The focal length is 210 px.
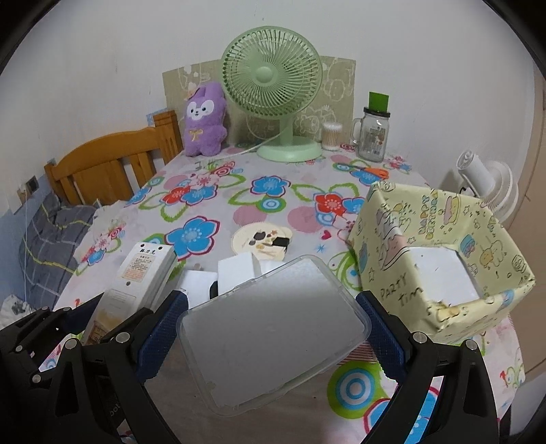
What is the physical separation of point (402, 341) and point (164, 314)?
0.104 metres

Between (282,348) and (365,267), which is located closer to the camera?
(282,348)

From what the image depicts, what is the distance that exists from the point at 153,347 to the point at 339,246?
24.8cm

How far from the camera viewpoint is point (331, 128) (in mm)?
503

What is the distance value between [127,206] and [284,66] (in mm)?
430

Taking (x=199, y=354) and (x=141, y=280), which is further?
(x=141, y=280)

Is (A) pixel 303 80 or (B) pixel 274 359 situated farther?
(A) pixel 303 80

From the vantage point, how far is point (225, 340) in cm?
8.5

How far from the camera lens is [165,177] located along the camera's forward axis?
464 millimetres

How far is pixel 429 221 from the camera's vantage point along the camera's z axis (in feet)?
0.695

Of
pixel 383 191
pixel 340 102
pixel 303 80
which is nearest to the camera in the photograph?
pixel 383 191

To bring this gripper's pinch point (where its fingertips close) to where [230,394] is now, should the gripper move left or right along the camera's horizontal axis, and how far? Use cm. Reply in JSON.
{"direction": "left", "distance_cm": 1.8}

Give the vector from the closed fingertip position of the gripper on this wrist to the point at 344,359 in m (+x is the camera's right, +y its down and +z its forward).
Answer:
(0.066, 0.079, 0.031)

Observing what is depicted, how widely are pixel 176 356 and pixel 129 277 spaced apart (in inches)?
3.54

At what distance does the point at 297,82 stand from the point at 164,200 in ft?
1.151

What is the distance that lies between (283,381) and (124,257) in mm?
305

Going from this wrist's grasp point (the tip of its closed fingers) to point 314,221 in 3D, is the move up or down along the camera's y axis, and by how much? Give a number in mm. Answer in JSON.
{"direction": "up", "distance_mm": 55}

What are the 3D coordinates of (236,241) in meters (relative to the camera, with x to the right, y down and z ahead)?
(-0.046, 0.009, 0.274)

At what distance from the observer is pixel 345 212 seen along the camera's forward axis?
0.323 metres

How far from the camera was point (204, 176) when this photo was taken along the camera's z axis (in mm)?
451

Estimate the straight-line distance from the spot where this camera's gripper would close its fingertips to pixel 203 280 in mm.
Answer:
105

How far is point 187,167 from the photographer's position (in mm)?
502

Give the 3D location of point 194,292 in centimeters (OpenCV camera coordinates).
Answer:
(-7.7, 5.9, 19.4)

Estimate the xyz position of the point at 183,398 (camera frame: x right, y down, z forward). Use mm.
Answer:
(-80, 148, 134)

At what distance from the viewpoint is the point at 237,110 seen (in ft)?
1.834

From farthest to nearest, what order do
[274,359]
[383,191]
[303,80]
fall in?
[303,80], [383,191], [274,359]

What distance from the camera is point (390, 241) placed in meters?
0.147
